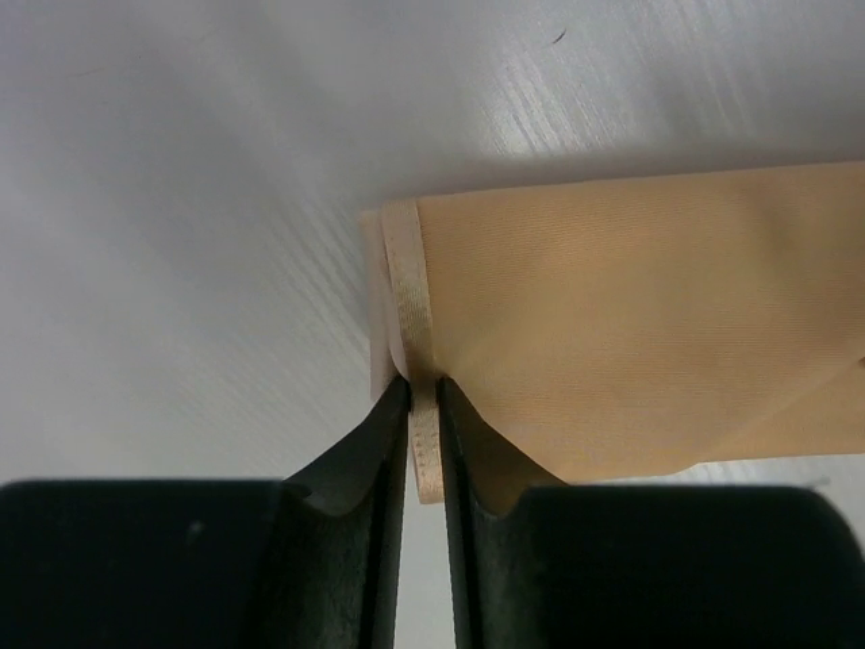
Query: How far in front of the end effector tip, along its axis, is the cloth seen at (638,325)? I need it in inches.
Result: 0.6 in
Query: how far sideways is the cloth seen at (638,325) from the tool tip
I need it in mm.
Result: right: 63 mm
